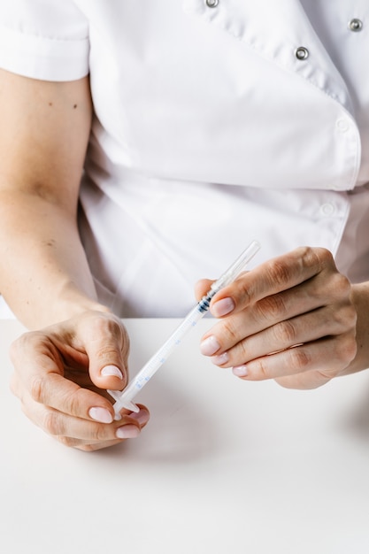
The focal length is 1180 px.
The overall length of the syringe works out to 125 millimetres.
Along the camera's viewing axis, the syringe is 655 millimetres out.
